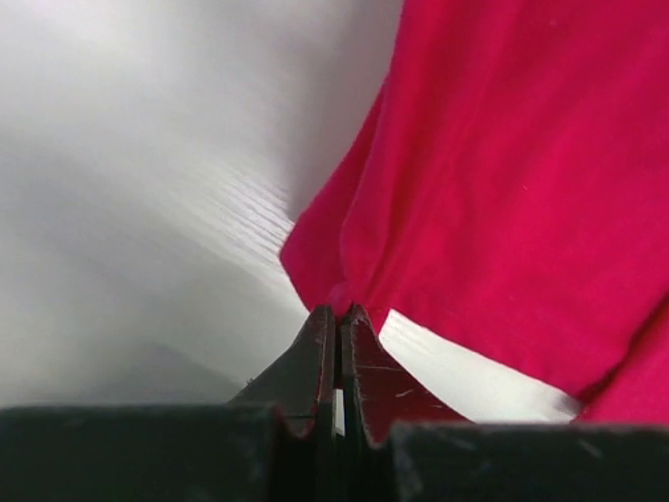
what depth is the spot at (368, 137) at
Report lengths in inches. 6.7 in.
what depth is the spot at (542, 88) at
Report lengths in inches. 6.8 in.
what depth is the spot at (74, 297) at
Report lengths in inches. 8.2 in.
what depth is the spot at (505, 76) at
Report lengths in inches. 6.7 in.
